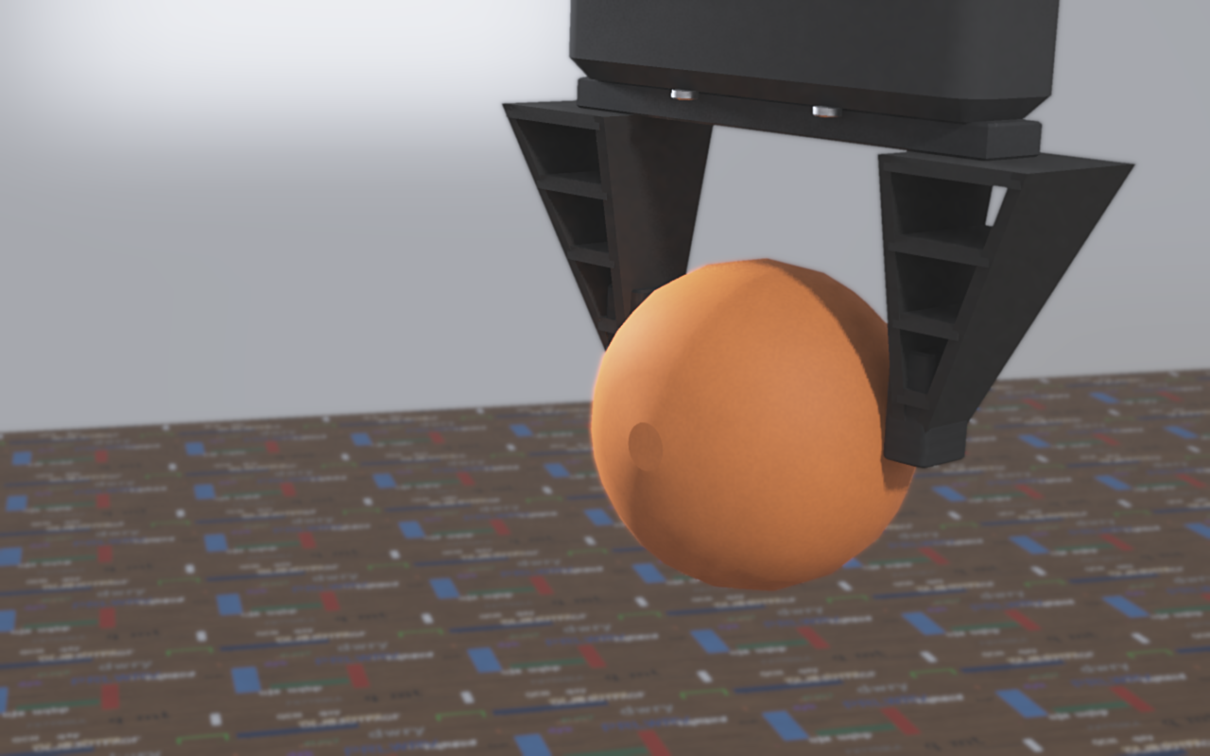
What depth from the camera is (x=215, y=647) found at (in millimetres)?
3104

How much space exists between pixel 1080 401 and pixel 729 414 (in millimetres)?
4590

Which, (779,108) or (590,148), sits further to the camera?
(590,148)

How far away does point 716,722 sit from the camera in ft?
9.232

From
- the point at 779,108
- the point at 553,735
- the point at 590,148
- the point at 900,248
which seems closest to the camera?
the point at 900,248

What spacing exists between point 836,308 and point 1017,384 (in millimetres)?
4728

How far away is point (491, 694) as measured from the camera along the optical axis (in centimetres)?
291.7

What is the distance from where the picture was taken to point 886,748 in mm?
2724

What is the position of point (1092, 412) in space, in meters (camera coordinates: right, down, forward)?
(1.130, 0.080, 4.682)

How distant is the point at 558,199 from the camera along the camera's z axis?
0.397 meters

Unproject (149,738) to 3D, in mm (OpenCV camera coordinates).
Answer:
(-620, 491, 2750)

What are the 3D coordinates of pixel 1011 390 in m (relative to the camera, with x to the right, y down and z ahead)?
(0.986, 0.031, 4.906)

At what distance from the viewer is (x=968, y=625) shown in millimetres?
3219

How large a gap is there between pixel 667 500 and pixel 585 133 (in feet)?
0.296

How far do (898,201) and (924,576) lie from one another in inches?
125.65

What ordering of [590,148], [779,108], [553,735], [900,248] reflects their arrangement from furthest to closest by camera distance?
[553,735]
[590,148]
[779,108]
[900,248]

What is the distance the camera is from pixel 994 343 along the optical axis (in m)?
0.338

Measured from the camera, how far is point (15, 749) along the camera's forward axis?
2.710 meters

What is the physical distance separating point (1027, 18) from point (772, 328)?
0.067m

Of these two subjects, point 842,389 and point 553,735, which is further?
point 553,735

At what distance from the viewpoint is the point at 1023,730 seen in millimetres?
2791

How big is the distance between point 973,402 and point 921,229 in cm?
3.2
